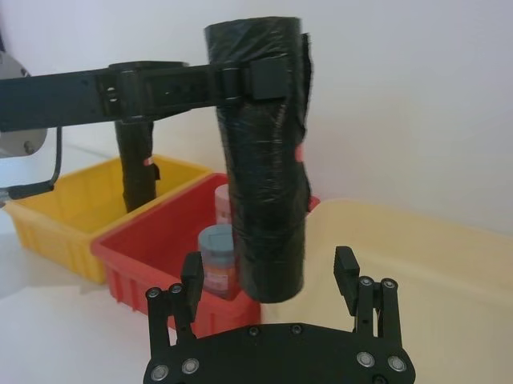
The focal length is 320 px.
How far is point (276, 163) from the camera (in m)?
0.165
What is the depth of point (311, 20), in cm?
42.6
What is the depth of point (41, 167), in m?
0.639
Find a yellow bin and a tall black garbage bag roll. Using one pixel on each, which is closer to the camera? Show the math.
Yellow bin: at (58, 223), depth ≈ 34.5 cm
Tall black garbage bag roll: at (262, 132), depth ≈ 15.8 cm
Comparison: 15.8 < 34.5
Closer to the camera: tall black garbage bag roll
